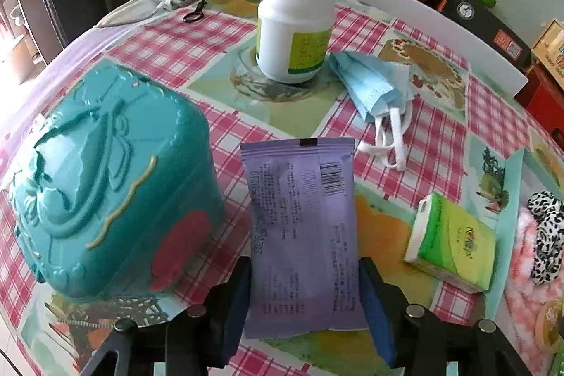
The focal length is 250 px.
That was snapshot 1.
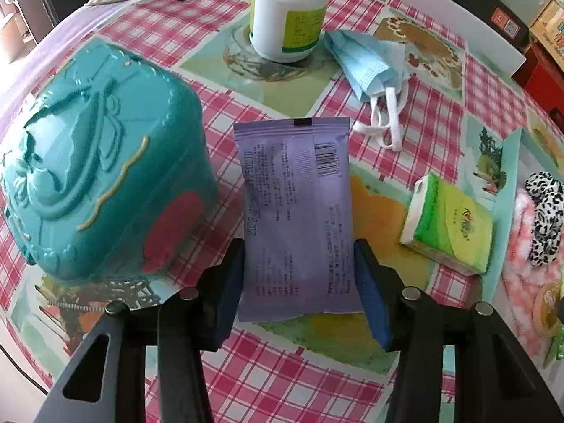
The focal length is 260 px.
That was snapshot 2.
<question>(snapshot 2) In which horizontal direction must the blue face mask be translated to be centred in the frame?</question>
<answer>left</answer>
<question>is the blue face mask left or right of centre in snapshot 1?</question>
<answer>right</answer>
